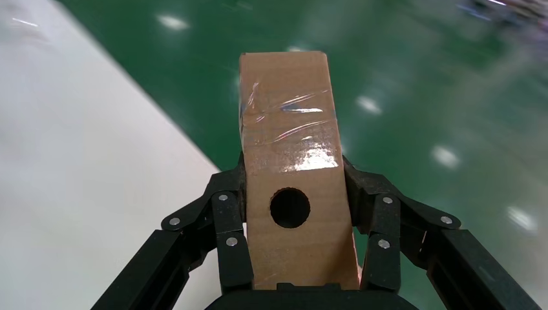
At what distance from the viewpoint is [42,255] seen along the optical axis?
52.0 centimetres

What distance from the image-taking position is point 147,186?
63.3 centimetres

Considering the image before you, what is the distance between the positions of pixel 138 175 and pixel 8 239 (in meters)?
0.24

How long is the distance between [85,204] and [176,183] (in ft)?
0.60

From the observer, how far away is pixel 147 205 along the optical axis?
2.017ft

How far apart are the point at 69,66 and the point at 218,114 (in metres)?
0.40

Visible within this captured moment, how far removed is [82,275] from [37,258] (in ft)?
0.27

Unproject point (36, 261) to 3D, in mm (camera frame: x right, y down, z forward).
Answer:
(-441, 190, 514)

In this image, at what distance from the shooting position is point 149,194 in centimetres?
62.6

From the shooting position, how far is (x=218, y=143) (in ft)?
2.44

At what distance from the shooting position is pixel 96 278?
0.54 meters

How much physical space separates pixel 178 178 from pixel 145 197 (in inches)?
3.20

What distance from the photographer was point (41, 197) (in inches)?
22.07

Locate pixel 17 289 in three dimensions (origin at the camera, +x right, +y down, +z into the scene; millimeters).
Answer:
(-452, 231, 490)

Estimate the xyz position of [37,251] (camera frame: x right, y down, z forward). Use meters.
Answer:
(-0.444, 0.174, 0.520)

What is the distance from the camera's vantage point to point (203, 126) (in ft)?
2.49

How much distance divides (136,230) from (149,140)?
0.721 feet

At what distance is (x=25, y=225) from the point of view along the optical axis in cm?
53.0
